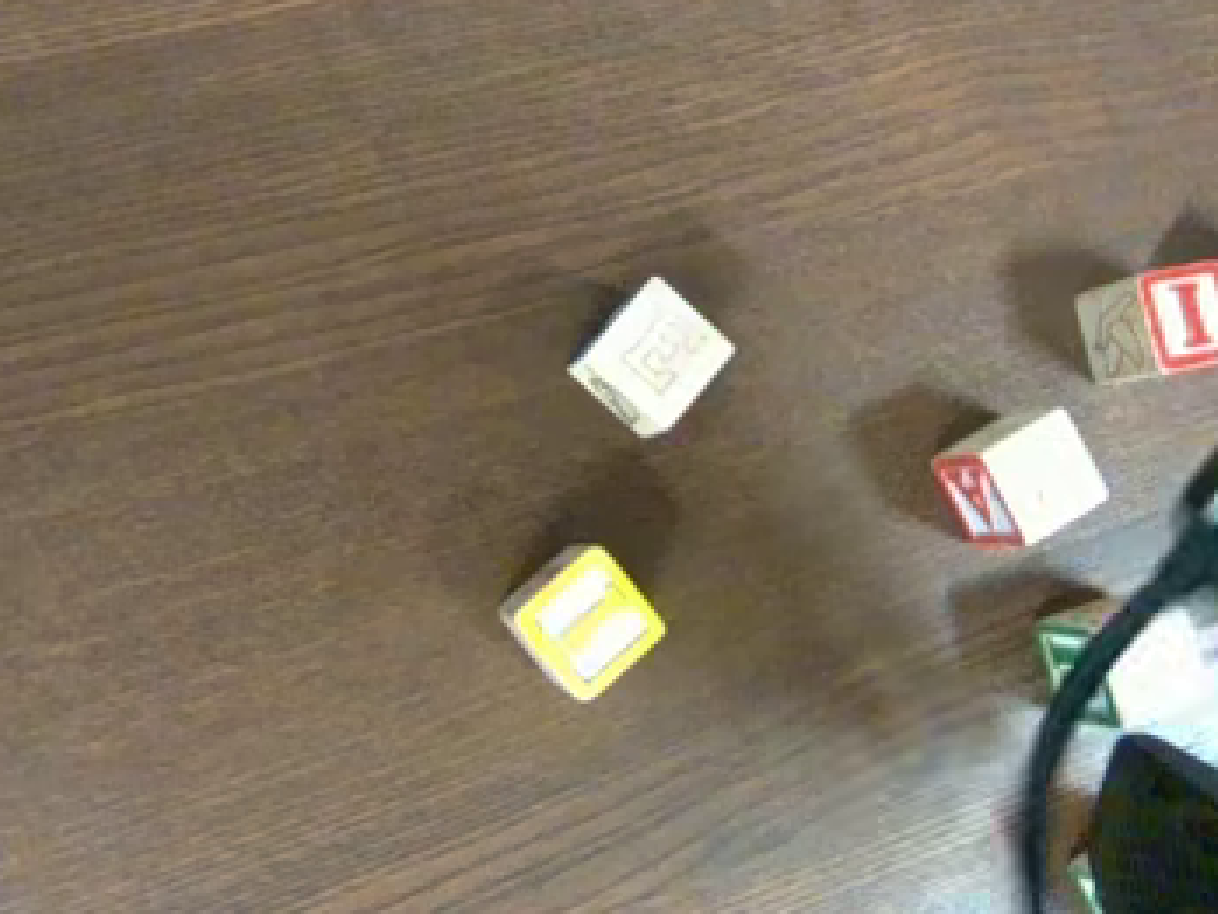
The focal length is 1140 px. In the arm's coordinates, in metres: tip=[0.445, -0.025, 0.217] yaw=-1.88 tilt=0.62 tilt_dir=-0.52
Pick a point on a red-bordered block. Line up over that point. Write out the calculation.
Red-bordered block: pixel (1184, 292)
Going straight down, the gripper lands at: (420, 649)
Offset right in the image ~ 0.220 m
Offset up in the image ~ 0.105 m
Image right, in the arm's axes = (cos(yaw), sin(yaw)) = (cos(-1.88), sin(-1.88)) = (-0.304, -0.953)
Image up, in the arm's axes = (-sin(yaw), cos(yaw)) = (0.953, -0.304)
Move = offset right * image right + offset up * image up = 0.220 * (-0.304, -0.953) + 0.105 * (0.953, -0.304) = (0.033, -0.242) m
Target = tip + move = (0.445, -0.025) + (0.033, -0.242) = (0.478, -0.267) m
Length of the move = sqrt(0.033**2 + (-0.242)**2) = 0.244 m
Already lined up (within 0.02 m)? 0.244 >= 0.02, so no
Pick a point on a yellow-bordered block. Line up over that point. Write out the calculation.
Yellow-bordered block: pixel (586, 625)
Going straight down, the gripper lands at: (420, 649)
Offset right in the image ~ 0.041 m
Offset up in the image ~ 0.008 m
Image right, in the arm's axes = (cos(yaw), sin(yaw)) = (cos(-1.88), sin(-1.88)) = (-0.304, -0.953)
Image up, in the arm's axes = (-sin(yaw), cos(yaw)) = (0.953, -0.304)
Move = offset right * image right + offset up * image up = 0.041 * (-0.304, -0.953) + 0.008 * (0.953, -0.304) = (-0.005, -0.042) m
Target = tip + move = (0.445, -0.025) + (-0.005, -0.042) = (0.440, -0.067) m
Length of the move = sqrt((-0.005)**2 + (-0.042)**2) = 0.042 m
Already lined up (within 0.02 m)? 0.042 >= 0.02, so no
